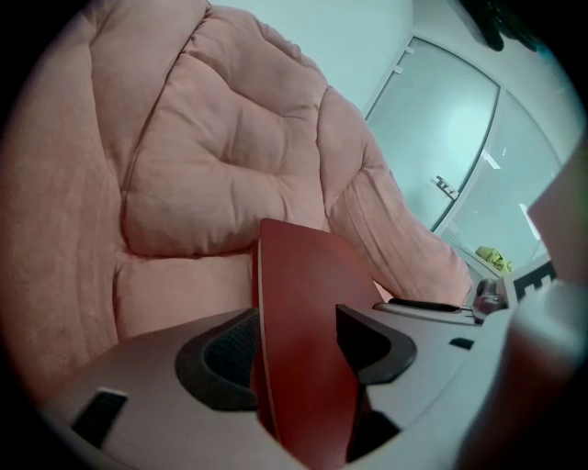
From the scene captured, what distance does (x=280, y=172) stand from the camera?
25.4 centimetres

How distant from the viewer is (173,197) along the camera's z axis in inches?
4.25

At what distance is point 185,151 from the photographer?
0.12 metres

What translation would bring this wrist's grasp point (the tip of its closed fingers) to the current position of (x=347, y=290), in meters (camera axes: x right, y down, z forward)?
(0.041, -0.002, 0.011)

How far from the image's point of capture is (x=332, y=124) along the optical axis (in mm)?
303

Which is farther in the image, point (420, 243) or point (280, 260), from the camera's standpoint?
point (420, 243)

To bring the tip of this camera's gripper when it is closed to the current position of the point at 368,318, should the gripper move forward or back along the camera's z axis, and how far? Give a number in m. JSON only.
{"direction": "back", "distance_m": 0.043}

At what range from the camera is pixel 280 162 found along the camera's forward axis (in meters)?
0.24

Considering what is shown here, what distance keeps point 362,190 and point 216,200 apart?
29.1 cm

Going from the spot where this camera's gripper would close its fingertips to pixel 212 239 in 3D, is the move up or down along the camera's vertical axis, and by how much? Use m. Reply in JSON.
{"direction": "up", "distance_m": 0.050}

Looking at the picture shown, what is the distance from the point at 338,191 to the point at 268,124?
21.4cm

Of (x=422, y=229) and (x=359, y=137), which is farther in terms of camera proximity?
(x=359, y=137)

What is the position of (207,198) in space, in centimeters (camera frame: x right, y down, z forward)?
(-10.3, -4.4, 14.1)

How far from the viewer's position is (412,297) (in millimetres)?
201

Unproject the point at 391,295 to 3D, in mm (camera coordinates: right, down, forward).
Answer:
(194, 119, 236)

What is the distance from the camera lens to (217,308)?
0.12m

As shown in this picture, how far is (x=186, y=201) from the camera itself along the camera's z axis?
120 millimetres

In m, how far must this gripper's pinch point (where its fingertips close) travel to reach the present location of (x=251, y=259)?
0.11

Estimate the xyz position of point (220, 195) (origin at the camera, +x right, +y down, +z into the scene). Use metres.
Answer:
(-0.094, -0.051, 0.158)

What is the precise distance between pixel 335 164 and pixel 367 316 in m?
0.33

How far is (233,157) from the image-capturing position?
0.19 metres

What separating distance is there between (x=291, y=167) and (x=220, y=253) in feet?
0.68

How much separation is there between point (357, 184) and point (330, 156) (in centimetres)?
9.6

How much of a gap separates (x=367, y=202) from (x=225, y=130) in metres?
0.29

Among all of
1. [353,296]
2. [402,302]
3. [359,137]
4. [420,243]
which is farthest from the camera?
[359,137]

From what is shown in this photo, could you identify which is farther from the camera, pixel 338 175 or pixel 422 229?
pixel 338 175

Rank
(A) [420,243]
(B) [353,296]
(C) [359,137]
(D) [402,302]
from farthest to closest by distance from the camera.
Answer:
(C) [359,137] → (A) [420,243] → (D) [402,302] → (B) [353,296]
